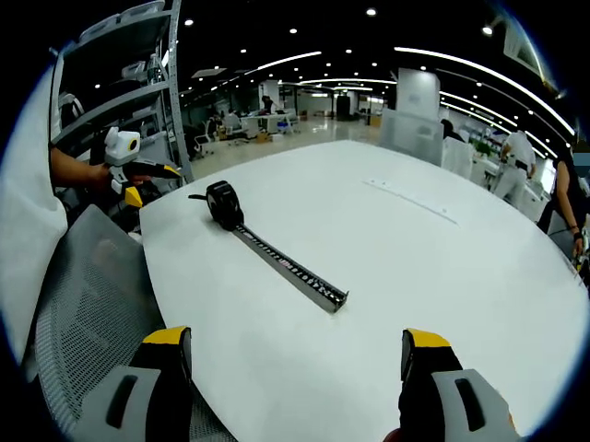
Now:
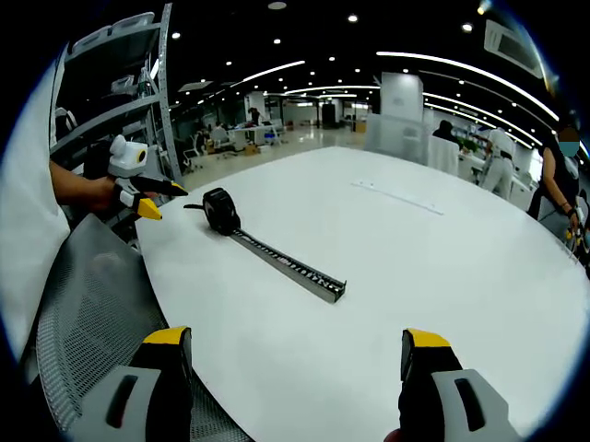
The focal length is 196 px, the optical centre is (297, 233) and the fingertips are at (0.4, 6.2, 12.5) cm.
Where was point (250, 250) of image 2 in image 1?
[251, 248]
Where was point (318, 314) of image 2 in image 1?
[318, 323]
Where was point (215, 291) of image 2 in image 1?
[213, 291]
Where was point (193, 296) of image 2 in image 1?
[191, 294]
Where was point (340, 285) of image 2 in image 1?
[342, 295]
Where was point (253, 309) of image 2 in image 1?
[250, 313]
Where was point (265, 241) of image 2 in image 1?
[268, 240]
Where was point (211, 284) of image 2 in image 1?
[210, 282]
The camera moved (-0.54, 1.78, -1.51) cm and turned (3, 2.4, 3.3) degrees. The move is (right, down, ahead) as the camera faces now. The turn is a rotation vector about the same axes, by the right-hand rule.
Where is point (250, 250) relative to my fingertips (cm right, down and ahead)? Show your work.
Same point in image 1: (251, 248)
Lens distortion: small
Corrected for the turn = (251, 248) rotated by (-3, -2.4, -3.3) degrees = (243, 262)
Parallax in y = 262 - 250 = 12 px
Pixels from centre = 262 - 233 = 29 px
Depth = (focal length * move down - pixels from centre * move ahead) / parallax = (196 * 1.78 - 29 * (-1.51)) / 12 = (348.88 - (-43.79)) / 12 = 392.67 / 12 = 32.7 cm
Right of the camera: about -8.1 cm
Down from the camera: about 2.8 cm
Offset = (right, down, depth) - fingertips = (-8.1, 2.8, 32.7) - (0.4, 6.2, 12.5) = (-8.5, -3.4, 20.2) cm
Between the fingers? no
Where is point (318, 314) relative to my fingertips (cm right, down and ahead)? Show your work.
Same point in image 1: (318, 323)
Lens distortion: too large to triangulate
Estimated depth: about 21.6 cm
Right of the camera: about 2.4 cm
Down from the camera: about 9.5 cm
Offset = (right, down, depth) - fingertips = (2.4, 9.5, 21.6) - (0.4, 6.2, 12.5) = (2.0, 3.3, 9.1) cm
Between the fingers? no
